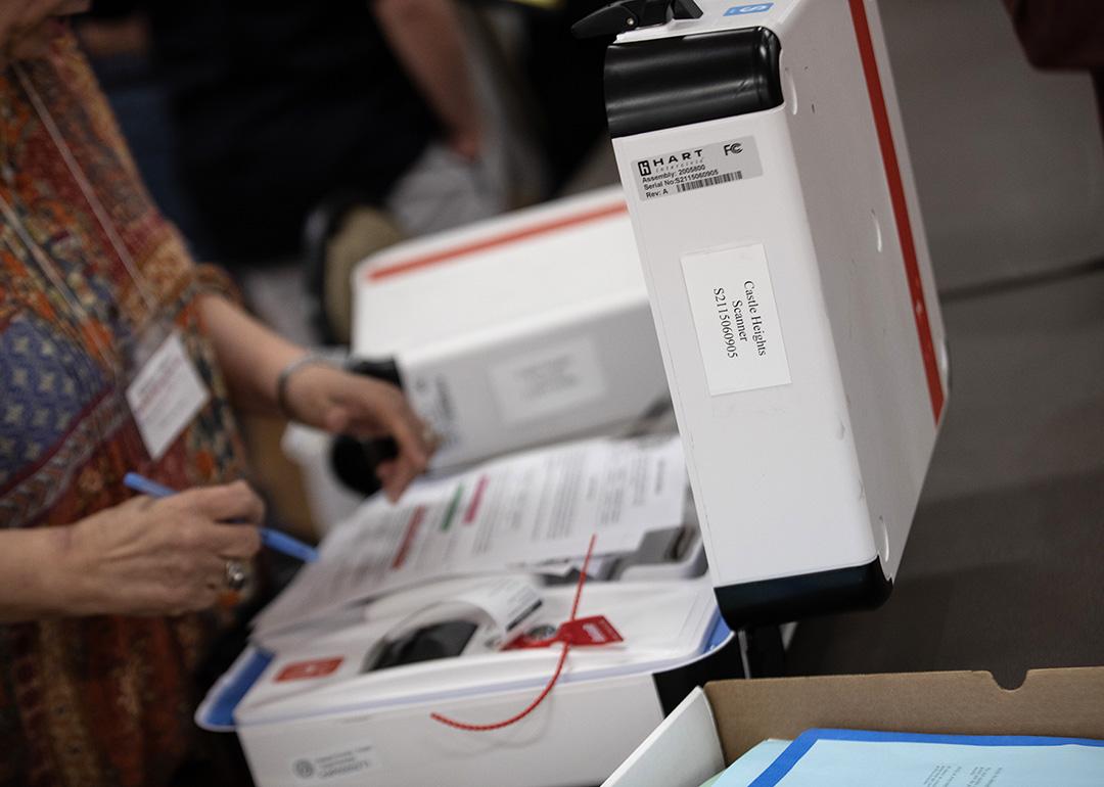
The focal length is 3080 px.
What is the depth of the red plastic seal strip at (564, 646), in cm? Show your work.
Endpoints: (596, 540), (434, 721)
Actual size ≈ 17.9 cm
Size in the image = √((596 - 434)² + (721 - 540)²) = 243 px
Distance from the camera = focal length · actual size / size in the image = 3080 · 17.9 / 243 = 226.9 cm
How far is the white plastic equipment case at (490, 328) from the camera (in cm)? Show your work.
Endpoints: (354, 352), (642, 271)
Actual size ≈ 28.2 cm
Size in the image = √((642 - 354)² + (352 - 271)²) = 299 px
Distance from the camera = focal length · actual size / size in the image = 3080 · 28.2 / 299 = 290.5 cm
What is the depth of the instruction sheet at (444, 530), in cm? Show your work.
Endpoints: (258, 617), (687, 500)
Actual size ≈ 37.4 cm
Size in the image = √((687 - 258)² + (617 - 500)²) = 445 px
Distance from the camera = focal length · actual size / size in the image = 3080 · 37.4 / 445 = 258.9 cm
